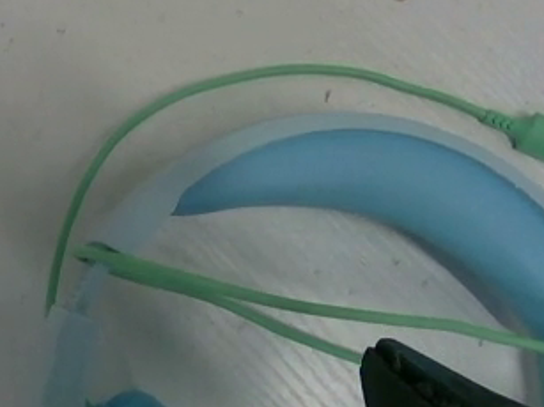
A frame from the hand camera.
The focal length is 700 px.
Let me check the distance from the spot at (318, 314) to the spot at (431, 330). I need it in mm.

42 mm

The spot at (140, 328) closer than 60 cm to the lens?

yes

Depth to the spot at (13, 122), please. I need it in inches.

9.5 in

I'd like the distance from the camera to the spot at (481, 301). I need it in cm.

26.4 cm

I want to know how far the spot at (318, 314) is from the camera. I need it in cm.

25.4 cm

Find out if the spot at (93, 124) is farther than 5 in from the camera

yes

